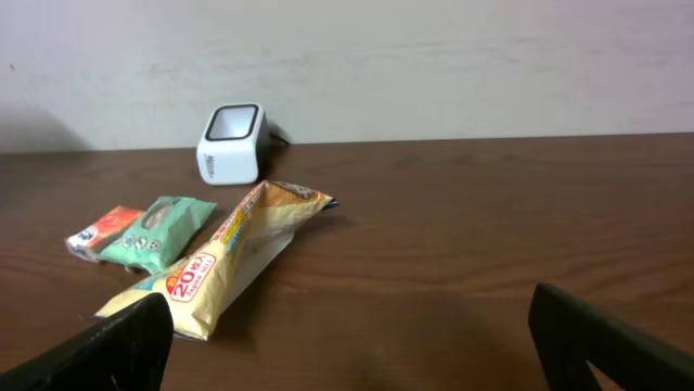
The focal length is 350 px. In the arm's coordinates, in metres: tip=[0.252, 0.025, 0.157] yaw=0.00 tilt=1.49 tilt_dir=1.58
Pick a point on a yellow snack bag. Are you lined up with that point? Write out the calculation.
Yellow snack bag: pixel (206, 280)
Spot straight below the gripper: below the image
Offset right in the image: about -0.106 m
Offset up in the image: about 0.121 m
Image right, in the arm's axes = (cos(yaw), sin(yaw)) = (cos(0.00), sin(0.00)) = (1.000, 0.000)
Image up, in the arm's axes = (-sin(yaw), cos(yaw)) = (0.000, 1.000)
Move = offset right * image right + offset up * image up = -0.106 * (1.000, 0.000) + 0.121 * (0.000, 1.000) = (-0.106, 0.121) m
Target = tip + move = (0.252, 0.025) + (-0.106, 0.121) = (0.146, 0.146) m
Distance to move = sqrt((-0.106)^2 + 0.121^2) = 0.161 m
Lined up (within 0.02 m)? 0.161 >= 0.02, so no
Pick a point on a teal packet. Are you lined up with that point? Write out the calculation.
Teal packet: pixel (150, 243)
Spot straight below the gripper: below the image
Offset right in the image: about -0.212 m
Offset up in the image: about 0.221 m
Image right, in the arm's axes = (cos(yaw), sin(yaw)) = (cos(0.00), sin(0.00)) = (1.000, 0.000)
Image up, in the arm's axes = (-sin(yaw), cos(yaw)) = (0.000, 1.000)
Move = offset right * image right + offset up * image up = -0.212 * (1.000, 0.000) + 0.221 * (0.000, 1.000) = (-0.212, 0.221) m
Target = tip + move = (0.252, 0.025) + (-0.212, 0.221) = (0.040, 0.246) m
Distance to move = sqrt((-0.212)^2 + 0.221^2) = 0.306 m
Lined up (within 0.02 m)? 0.306 >= 0.02, so no
